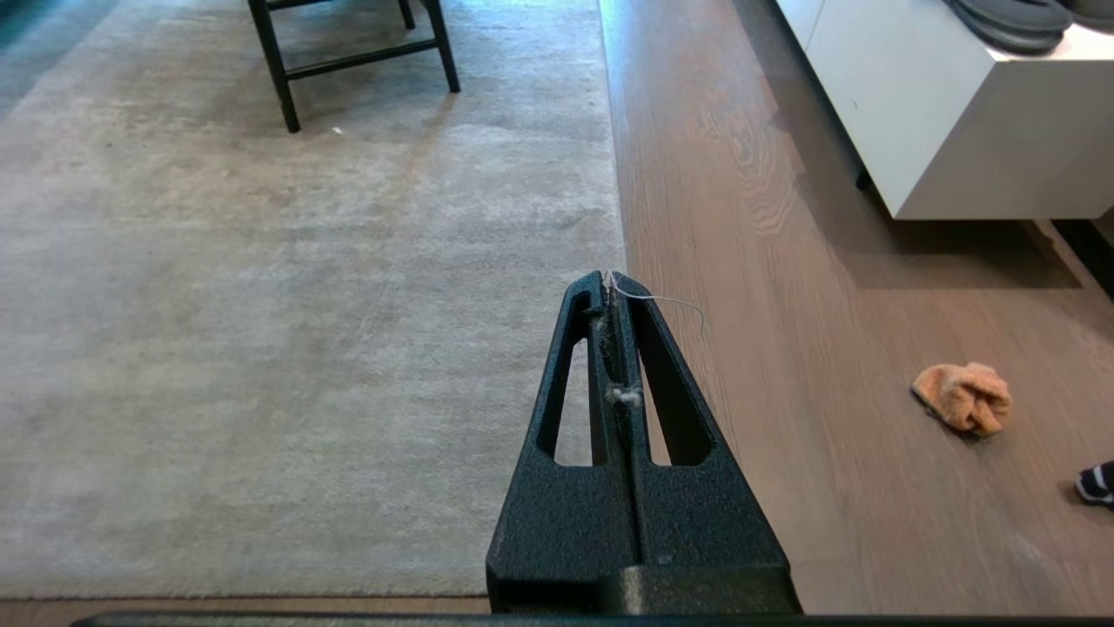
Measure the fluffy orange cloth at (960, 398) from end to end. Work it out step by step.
Real size: about 10.3 cm
Edge pixels: (954, 427), (969, 363)
Apparent size = sqrt((969 - 954)^2 + (427 - 363)^2) = 66 px
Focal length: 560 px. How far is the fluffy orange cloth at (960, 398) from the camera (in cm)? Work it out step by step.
Distance from the camera = focal length * real size / apparent size = 560 * 10.3 / 66 = 87.4 cm
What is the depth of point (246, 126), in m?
1.336
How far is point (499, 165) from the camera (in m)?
1.250
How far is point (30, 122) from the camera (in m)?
1.340
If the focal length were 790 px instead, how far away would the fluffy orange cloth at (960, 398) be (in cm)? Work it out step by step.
Distance from the camera = focal length * real size / apparent size = 790 * 10.3 / 66 = 123.3 cm
